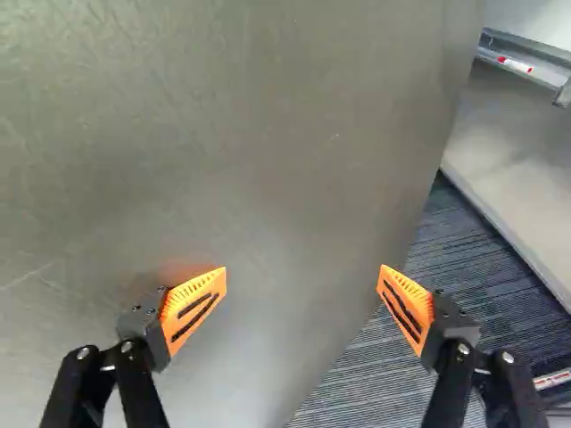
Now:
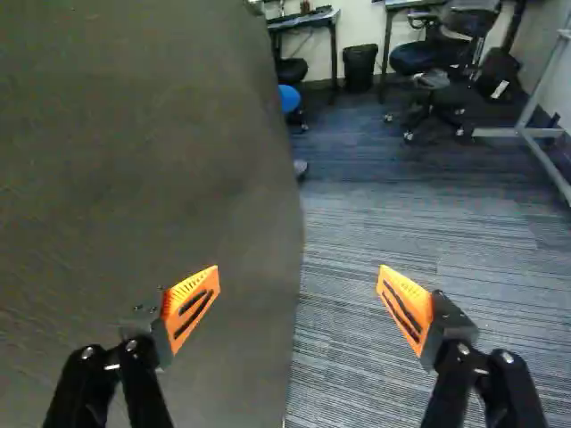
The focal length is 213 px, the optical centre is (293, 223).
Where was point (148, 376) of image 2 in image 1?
on the gripper
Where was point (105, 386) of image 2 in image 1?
on the gripper
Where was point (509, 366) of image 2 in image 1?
on the gripper
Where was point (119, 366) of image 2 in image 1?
on the gripper
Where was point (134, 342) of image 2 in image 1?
on the gripper
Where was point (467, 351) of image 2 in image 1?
on the gripper
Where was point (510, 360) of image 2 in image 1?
on the gripper
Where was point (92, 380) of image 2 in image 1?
on the gripper
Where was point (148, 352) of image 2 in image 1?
on the gripper
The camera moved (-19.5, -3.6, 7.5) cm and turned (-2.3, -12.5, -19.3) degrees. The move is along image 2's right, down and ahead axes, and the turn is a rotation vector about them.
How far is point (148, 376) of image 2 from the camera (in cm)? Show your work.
Match in image 1: it moves with the camera, so can't triangulate
Depth by eye ≈ 9.1 cm
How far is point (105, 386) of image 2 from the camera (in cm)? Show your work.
Match in image 1: it moves with the camera, so can't triangulate
Depth by eye ≈ 10.2 cm
